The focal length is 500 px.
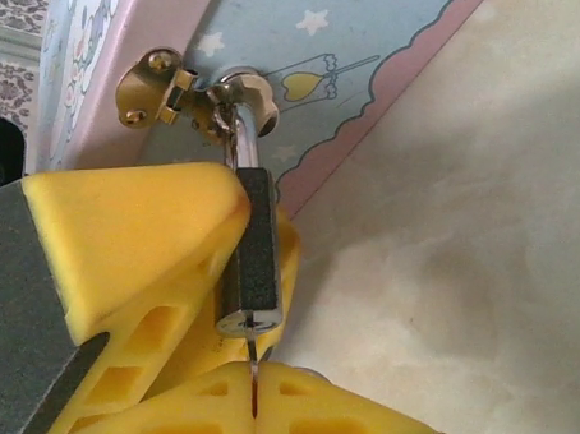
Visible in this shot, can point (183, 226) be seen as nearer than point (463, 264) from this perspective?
Yes

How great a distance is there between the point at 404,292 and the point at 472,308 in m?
0.019

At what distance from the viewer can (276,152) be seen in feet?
0.457

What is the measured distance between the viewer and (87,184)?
88 millimetres

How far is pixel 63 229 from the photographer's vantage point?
8.2 centimetres

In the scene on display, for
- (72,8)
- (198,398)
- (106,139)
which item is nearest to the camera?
(198,398)

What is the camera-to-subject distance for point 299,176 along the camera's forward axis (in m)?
0.151

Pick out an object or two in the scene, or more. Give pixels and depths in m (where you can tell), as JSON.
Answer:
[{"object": "hasp", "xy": [152, 84], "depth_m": 0.108}, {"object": "blue tin", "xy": [414, 29], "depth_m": 0.117}, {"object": "key", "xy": [253, 352]}]

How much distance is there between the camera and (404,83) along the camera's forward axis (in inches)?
5.15

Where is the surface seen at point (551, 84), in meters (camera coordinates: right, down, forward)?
(0.051, -0.026, 0.101)

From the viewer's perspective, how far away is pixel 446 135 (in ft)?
0.397

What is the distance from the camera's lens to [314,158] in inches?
5.76

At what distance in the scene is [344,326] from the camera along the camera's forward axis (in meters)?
0.143

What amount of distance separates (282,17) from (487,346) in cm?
8.0

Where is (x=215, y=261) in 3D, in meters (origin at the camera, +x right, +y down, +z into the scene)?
(-0.014, 0.008, 0.092)

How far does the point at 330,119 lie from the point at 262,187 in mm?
40

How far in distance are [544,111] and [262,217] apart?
0.059 meters
